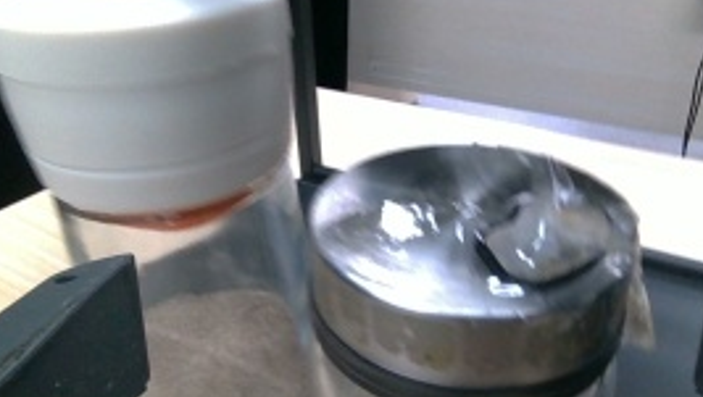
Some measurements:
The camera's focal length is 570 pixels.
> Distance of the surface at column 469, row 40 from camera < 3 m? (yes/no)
Yes
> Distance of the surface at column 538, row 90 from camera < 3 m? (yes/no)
Yes
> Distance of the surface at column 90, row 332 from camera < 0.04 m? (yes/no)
No
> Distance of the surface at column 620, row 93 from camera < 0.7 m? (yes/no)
No
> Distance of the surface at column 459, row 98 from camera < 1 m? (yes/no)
No
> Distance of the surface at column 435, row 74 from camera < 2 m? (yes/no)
Yes
